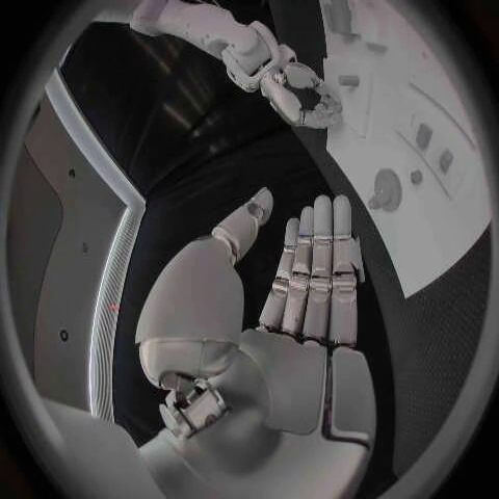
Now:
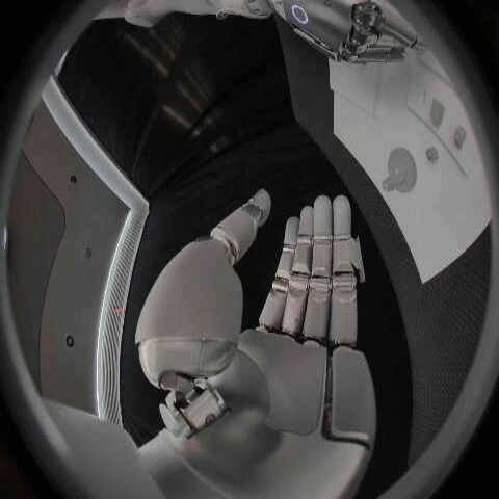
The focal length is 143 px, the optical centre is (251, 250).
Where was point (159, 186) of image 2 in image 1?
[157, 184]
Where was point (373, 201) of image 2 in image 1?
[360, 216]
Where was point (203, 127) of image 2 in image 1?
[203, 128]
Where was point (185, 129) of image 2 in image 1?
[185, 129]
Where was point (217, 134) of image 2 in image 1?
[216, 136]
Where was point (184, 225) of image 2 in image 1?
[181, 224]
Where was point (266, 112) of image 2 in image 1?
[265, 117]
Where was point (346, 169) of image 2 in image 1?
[337, 184]
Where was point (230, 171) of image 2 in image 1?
[227, 173]
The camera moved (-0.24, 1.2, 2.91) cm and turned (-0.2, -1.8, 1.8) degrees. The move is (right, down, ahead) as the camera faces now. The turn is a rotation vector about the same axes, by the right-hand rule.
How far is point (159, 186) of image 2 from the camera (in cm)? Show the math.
In image 1: (157, 184)
Lens distortion: too large to triangulate
Depth ≈ 161.1 cm
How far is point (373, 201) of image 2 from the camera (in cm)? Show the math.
In image 1: (360, 216)
Lens distortion: too large to triangulate
Depth ≈ 22.0 cm
